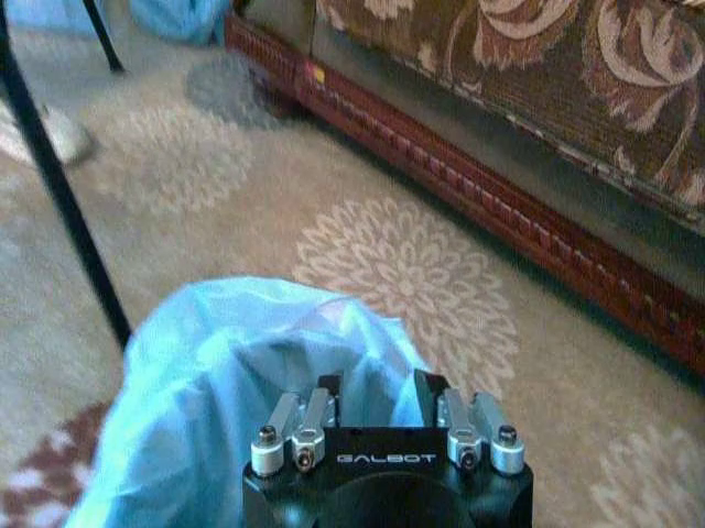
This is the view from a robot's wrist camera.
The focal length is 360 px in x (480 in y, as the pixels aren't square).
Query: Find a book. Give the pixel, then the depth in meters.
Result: I don't see the book anywhere in the frame.
